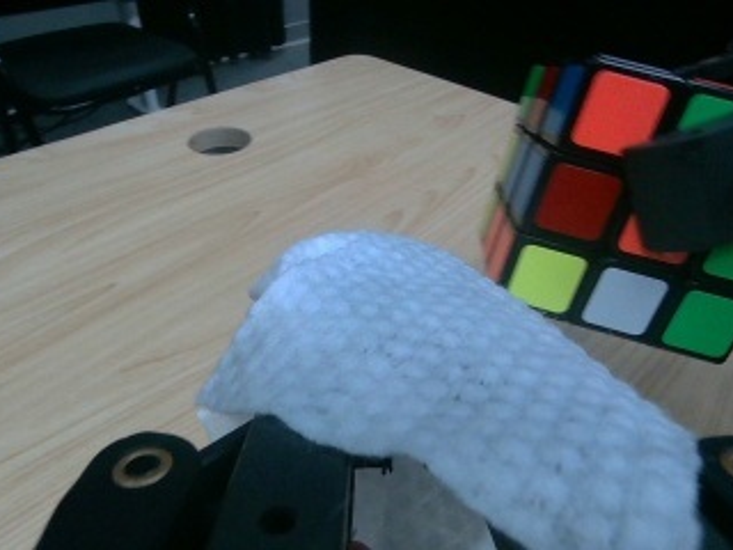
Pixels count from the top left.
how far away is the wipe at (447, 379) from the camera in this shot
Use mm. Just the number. 73
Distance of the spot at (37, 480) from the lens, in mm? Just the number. 177
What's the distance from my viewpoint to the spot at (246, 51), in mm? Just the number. 2059
